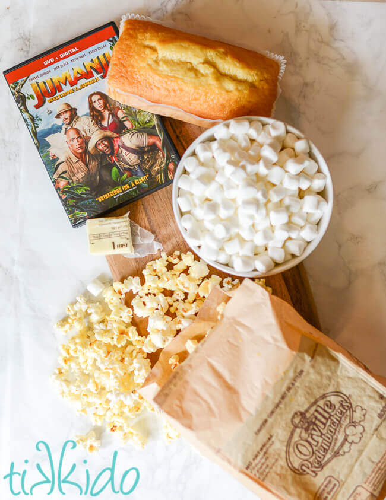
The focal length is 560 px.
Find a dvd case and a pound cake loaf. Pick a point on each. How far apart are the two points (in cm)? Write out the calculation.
Dvd case: at (89, 129), depth ≈ 63.7 cm
Pound cake loaf: at (189, 75), depth ≈ 56.4 cm
Gap across the image ≈ 12.1 cm
Depth gap = 63.7 − 56.4 = 7.3 cm
Straight-line distance = √(gap across the image² + depth gap²) = √(12.1² + 7.3²) = 14.1 cm
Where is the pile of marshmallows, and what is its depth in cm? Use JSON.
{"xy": [250, 196], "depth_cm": 53.8}
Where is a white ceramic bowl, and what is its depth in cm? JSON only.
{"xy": [323, 193], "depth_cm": 57.2}
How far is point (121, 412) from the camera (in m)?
0.670
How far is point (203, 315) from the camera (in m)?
0.590
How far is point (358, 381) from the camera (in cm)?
52.7
